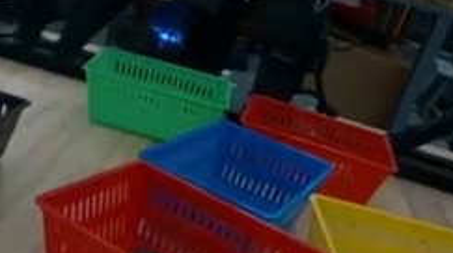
1. The green basket @ (157,99) stays put; to reach it, must the red basket @ (133,209) move farther from the camera or closer to it?
farther
2. To place the red basket @ (133,209) at the green basket @ (157,99), would a person move it down or up in the picture?
up
